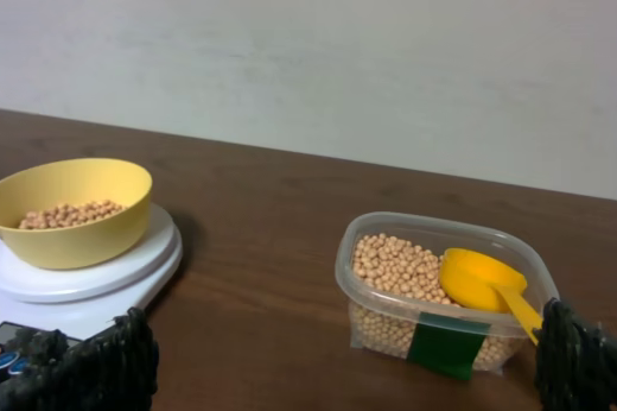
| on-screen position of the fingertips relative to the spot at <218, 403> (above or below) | Above. |
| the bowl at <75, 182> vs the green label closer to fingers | The green label. |
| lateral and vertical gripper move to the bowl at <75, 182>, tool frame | Left by 23.9 cm; down by 4.7 cm. |
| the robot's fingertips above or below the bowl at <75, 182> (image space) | Below. |
